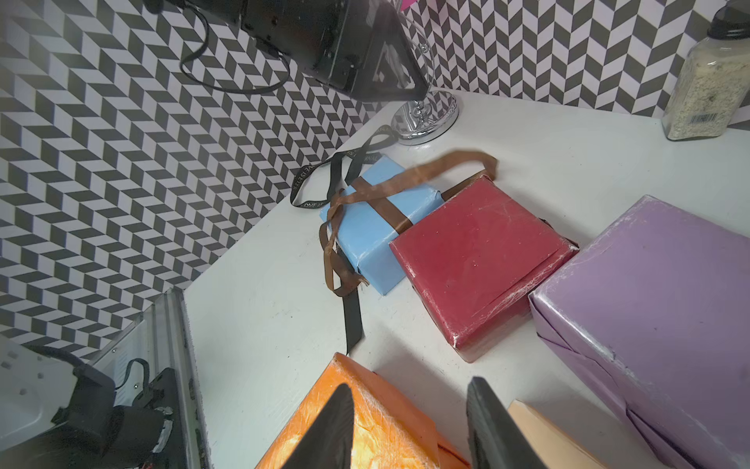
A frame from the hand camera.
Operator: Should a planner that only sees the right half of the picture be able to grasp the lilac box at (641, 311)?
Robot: Yes
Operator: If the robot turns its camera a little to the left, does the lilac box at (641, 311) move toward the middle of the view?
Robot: No
